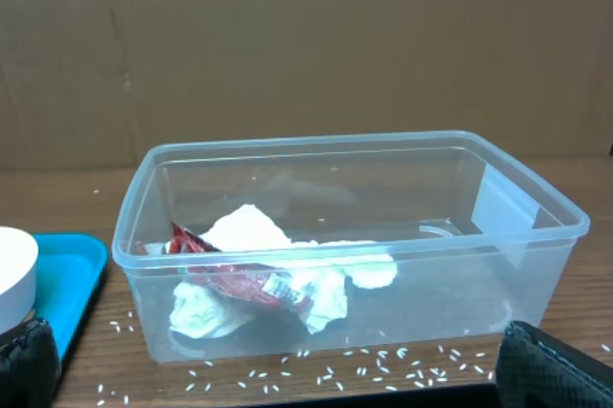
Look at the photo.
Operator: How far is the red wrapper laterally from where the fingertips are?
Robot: 13 mm left.
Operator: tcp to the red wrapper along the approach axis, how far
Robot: 168 mm.
